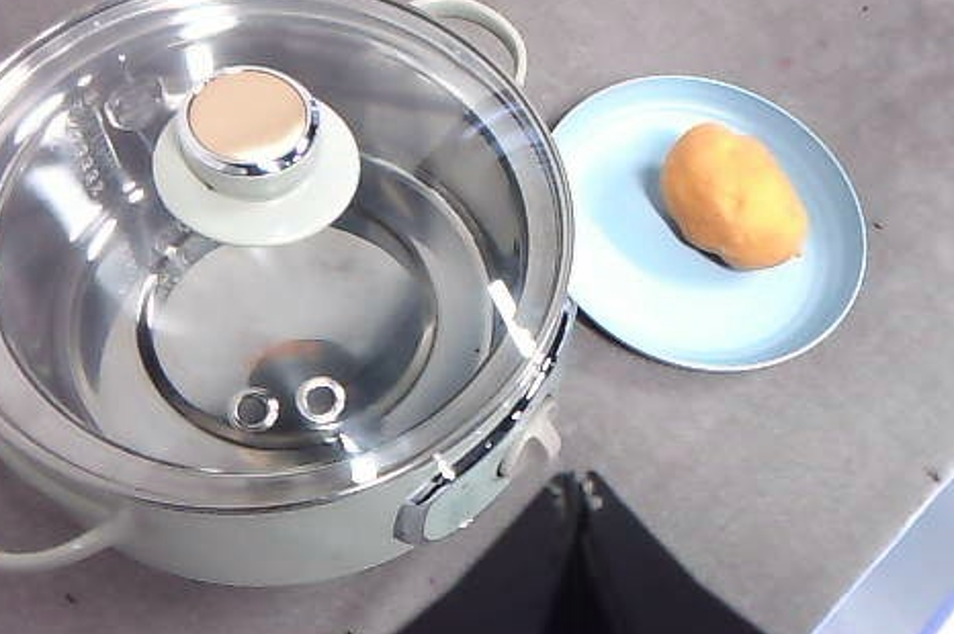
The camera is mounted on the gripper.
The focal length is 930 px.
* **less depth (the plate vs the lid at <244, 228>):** the lid
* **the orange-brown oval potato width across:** 2.6 in
